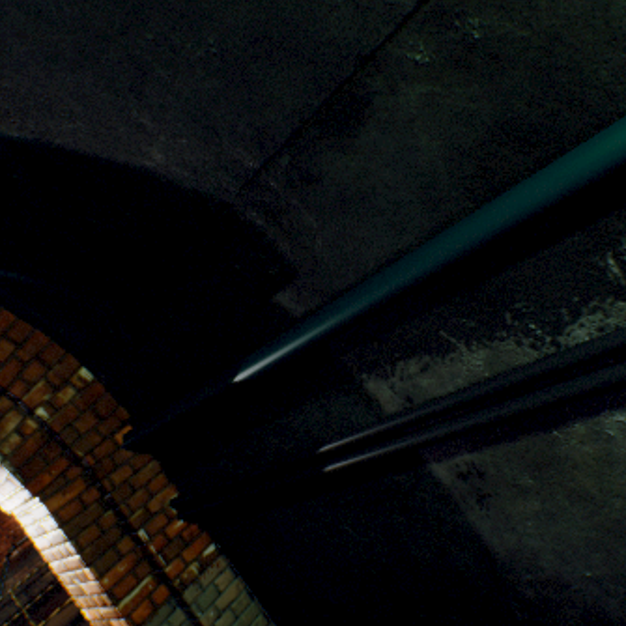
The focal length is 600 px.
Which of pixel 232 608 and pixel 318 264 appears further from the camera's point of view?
pixel 232 608

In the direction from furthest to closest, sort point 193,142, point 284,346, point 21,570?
point 21,570
point 284,346
point 193,142

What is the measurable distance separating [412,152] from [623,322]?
823 millimetres

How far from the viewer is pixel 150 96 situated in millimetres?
2157

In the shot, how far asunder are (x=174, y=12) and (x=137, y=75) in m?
0.31

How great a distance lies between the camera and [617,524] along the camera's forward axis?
209 cm

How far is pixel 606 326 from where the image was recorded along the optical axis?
70.5 inches

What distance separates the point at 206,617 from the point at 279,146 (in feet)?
9.81

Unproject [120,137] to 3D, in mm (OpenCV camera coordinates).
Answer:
(-745, -690, 2349)

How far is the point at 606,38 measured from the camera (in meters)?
1.43

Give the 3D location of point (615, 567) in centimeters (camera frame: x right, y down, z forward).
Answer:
(112, 93, 218)

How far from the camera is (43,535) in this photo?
12.7 ft

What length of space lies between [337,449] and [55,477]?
1.96 meters

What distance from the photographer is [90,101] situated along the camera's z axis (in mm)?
2247

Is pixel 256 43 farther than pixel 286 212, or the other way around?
pixel 286 212

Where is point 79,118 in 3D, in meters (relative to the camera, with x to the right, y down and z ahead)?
(-0.89, -0.75, 2.33)

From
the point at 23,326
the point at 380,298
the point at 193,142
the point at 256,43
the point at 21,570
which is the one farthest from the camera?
the point at 21,570

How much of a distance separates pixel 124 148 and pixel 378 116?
109cm

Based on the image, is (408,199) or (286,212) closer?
(408,199)

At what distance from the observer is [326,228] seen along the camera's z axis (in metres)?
2.22

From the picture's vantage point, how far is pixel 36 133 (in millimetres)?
2441

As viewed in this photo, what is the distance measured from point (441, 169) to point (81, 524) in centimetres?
307

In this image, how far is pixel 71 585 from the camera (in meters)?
4.00
